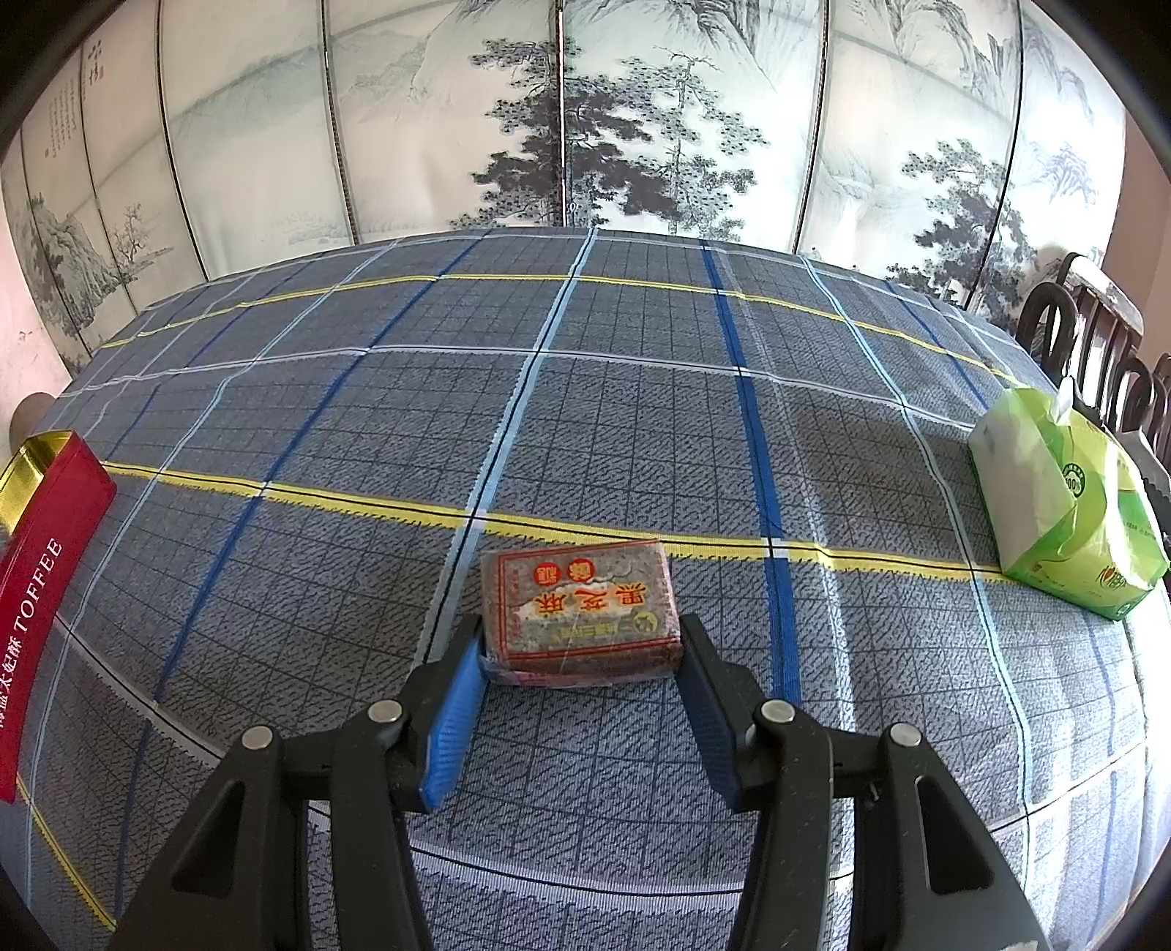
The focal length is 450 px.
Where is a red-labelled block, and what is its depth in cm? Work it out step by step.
Pixel: (582, 611)
Endpoints: (484, 622), (676, 607)
Size in the image = sqrt((676 - 484)^2 + (622 - 607)^2) = 193 px
Actual size ≈ 4.8 cm
Depth = focal length * actual size / size in the image = 450 * 4.8 / 193 = 11.2 cm
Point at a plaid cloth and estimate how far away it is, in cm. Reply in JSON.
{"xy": [601, 410], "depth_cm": 19.1}
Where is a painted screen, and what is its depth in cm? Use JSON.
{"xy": [586, 118], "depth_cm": 57.9}
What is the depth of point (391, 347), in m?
0.232
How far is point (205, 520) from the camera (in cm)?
15.3
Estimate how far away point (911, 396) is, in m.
0.211
